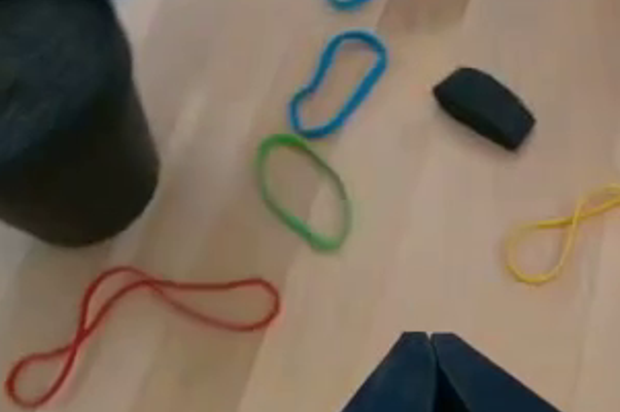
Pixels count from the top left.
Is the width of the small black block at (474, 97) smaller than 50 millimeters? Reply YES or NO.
YES

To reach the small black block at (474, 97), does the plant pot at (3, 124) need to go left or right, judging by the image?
right

